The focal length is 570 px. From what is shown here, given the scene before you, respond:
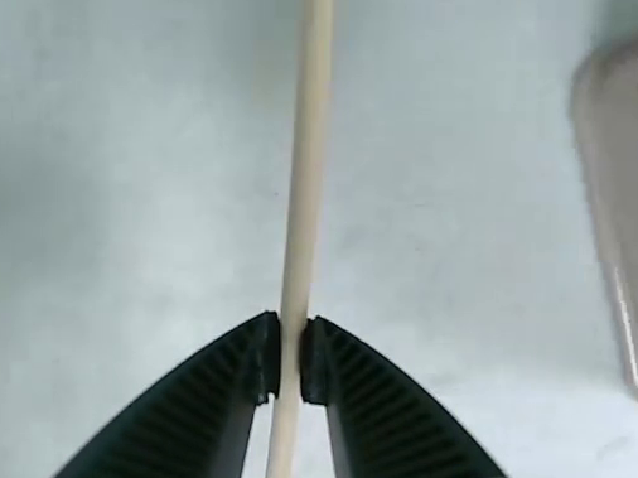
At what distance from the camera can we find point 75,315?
201 mm

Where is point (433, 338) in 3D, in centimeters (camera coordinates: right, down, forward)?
(4.4, 3.9, 22.3)

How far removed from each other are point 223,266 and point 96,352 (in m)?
0.055

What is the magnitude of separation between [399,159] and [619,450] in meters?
0.159

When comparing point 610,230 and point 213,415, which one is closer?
point 213,415

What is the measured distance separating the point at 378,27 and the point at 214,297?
0.364 ft

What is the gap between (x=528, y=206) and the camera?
219mm

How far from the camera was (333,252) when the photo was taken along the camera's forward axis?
0.692 feet

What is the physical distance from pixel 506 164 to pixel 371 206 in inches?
2.07

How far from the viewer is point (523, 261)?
22.3 centimetres

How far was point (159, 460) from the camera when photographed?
0.287ft

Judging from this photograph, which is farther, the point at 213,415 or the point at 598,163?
the point at 598,163

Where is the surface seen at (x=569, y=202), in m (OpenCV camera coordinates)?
(0.095, -0.014, 0.221)

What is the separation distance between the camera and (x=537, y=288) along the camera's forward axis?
0.226 metres

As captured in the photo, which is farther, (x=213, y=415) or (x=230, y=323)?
(x=230, y=323)

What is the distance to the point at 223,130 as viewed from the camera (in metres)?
0.198

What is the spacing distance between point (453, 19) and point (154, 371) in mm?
165

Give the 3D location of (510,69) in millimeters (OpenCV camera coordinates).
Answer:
(68, -61, 209)

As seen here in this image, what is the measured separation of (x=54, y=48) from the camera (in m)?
0.185

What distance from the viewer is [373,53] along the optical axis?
0.201 m

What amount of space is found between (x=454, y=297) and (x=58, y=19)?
168mm
